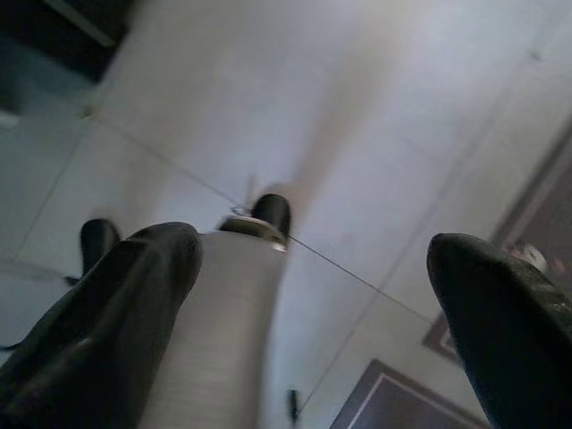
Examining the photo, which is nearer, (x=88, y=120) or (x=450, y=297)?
(x=450, y=297)

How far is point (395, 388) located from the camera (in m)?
0.65

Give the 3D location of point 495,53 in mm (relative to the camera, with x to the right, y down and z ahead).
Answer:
(335, -250, 576)

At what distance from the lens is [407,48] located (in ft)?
1.88

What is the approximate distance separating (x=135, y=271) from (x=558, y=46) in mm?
743

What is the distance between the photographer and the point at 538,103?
584mm

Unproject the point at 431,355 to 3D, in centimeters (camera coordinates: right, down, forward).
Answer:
(25.8, 25.9, 64.1)

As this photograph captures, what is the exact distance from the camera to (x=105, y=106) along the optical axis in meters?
0.61

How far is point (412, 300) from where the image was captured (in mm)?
629

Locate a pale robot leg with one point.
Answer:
(220, 332)

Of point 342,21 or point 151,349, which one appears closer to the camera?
point 151,349

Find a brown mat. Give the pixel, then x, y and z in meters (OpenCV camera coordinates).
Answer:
(402, 403), at (0.212, 0.353, 0.656)

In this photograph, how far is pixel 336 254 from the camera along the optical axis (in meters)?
0.62

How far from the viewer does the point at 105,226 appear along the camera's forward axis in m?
0.62

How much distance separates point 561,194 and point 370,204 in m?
0.32

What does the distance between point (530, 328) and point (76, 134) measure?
70.7 centimetres

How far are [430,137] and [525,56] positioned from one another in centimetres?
19.5

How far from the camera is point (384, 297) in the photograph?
631 mm
